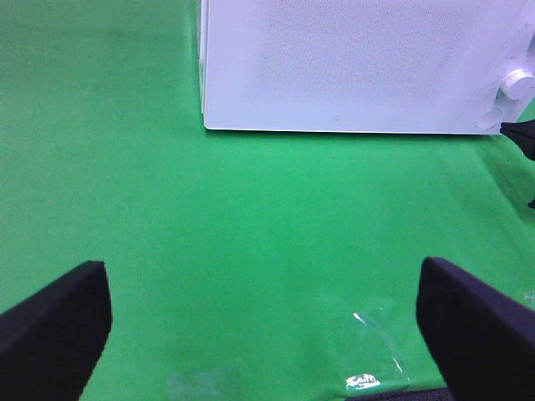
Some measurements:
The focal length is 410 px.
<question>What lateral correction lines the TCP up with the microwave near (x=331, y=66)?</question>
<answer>3.0 in right</answer>
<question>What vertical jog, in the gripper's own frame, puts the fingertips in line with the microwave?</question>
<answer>1.2 in up</answer>
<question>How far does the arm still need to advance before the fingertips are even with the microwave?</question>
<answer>14.1 in</answer>
